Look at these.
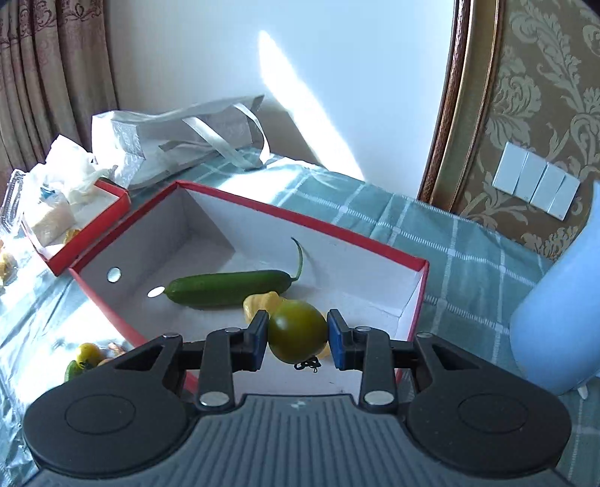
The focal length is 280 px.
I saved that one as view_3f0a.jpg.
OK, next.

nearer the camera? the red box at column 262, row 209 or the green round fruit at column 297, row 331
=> the green round fruit
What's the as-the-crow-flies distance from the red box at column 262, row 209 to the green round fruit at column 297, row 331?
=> about 18.8cm
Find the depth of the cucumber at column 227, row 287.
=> about 28.4cm
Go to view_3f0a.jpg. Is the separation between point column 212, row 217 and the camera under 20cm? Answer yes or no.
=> no
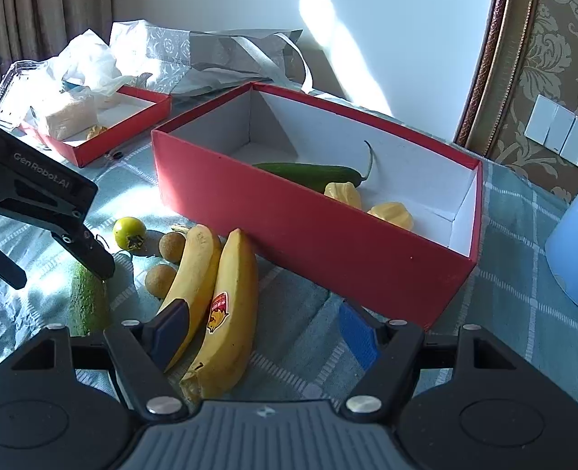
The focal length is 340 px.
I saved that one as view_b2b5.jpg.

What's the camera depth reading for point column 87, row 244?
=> about 17.5cm
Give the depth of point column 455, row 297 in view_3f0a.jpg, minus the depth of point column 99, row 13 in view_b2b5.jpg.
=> -63.3cm
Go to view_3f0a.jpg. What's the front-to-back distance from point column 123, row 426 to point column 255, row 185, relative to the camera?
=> about 43.9cm
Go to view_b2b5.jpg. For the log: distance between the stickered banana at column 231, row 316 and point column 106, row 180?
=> about 27.3cm
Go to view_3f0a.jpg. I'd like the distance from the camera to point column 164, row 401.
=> about 5.1cm
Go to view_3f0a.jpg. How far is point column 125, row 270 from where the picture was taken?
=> about 28.7cm
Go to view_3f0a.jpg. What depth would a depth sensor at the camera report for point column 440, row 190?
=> about 47.4cm
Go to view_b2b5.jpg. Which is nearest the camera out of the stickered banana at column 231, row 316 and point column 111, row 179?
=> the stickered banana at column 231, row 316
